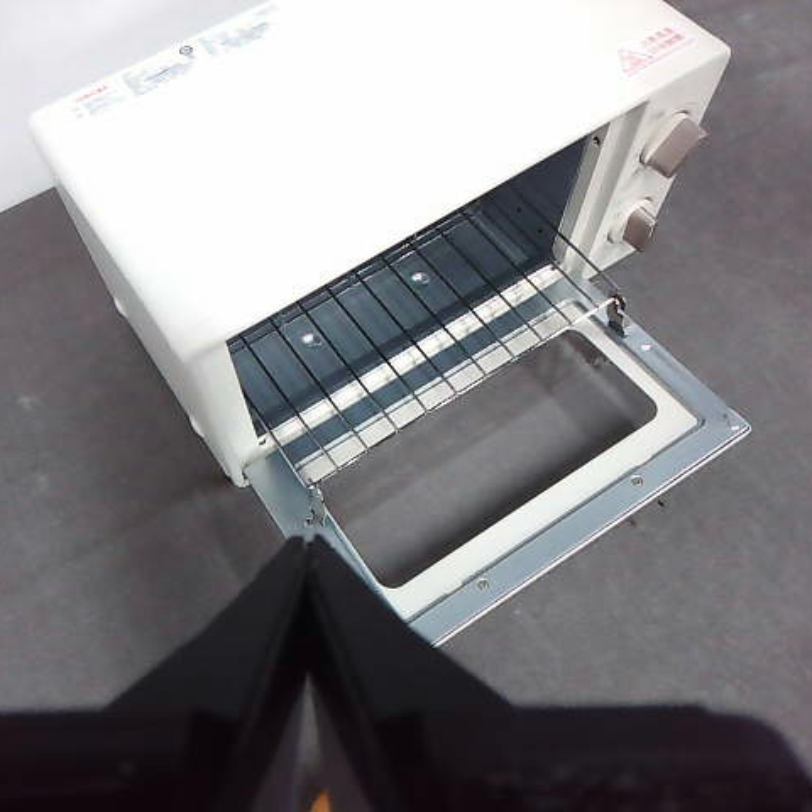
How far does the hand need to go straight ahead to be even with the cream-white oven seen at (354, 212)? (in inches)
12.3 in.
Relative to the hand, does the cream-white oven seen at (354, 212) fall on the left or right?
Right.
